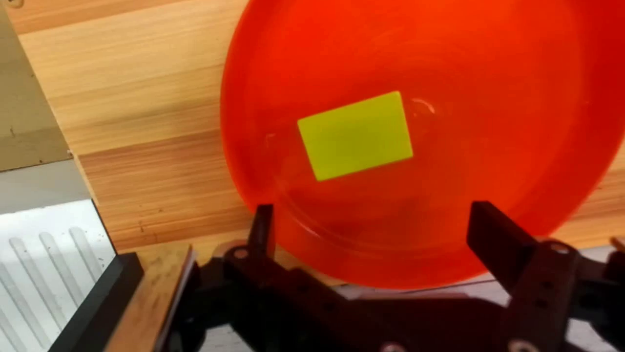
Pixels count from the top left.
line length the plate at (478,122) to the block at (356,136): 8 centimetres
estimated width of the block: 3 centimetres
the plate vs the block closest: The block
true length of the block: 4 centimetres
